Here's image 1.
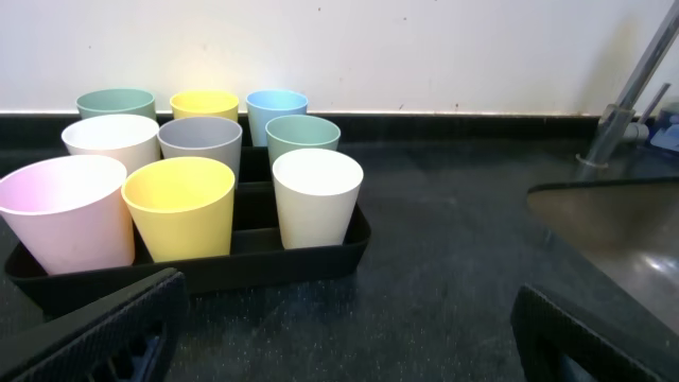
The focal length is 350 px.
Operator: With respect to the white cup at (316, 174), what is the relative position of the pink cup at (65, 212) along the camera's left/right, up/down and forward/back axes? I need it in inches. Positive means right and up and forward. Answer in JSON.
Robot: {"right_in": -5.9, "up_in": -1.1, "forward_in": -4.4}
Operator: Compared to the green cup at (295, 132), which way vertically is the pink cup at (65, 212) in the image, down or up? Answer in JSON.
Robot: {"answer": "down"}
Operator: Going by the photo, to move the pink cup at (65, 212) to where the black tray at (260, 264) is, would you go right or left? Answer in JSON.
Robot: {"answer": "right"}
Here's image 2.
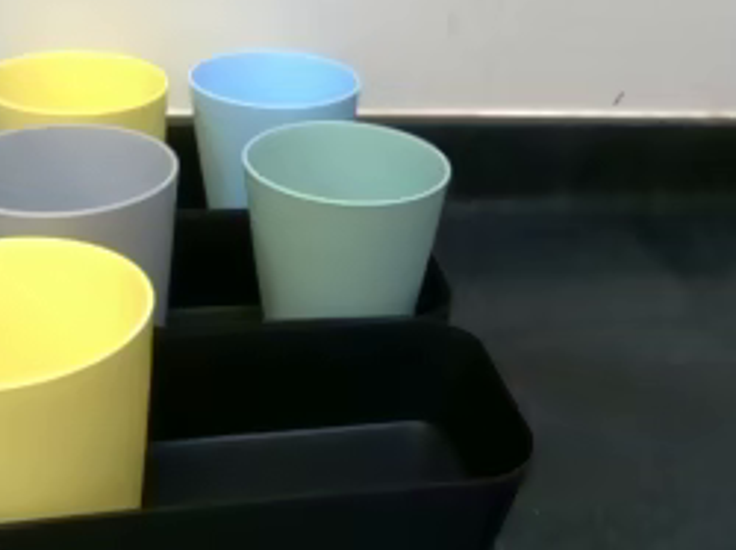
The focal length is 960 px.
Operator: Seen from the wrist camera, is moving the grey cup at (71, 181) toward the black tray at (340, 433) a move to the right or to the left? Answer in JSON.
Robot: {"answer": "right"}
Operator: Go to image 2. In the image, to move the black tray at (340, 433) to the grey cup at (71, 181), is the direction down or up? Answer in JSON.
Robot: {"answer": "up"}
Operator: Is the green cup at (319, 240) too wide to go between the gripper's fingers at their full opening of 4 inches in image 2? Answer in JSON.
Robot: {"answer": false}
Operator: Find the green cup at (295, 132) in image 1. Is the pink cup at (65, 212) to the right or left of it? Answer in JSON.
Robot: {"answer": "left"}
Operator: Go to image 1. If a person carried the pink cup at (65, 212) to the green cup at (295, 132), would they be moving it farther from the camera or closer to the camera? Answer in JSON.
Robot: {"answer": "farther"}
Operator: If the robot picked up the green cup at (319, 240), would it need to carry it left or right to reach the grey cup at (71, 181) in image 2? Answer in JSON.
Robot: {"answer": "left"}
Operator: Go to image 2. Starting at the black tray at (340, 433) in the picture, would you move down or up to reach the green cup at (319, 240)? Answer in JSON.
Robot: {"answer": "up"}
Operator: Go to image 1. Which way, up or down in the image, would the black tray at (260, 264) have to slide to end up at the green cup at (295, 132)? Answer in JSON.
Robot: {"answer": "up"}
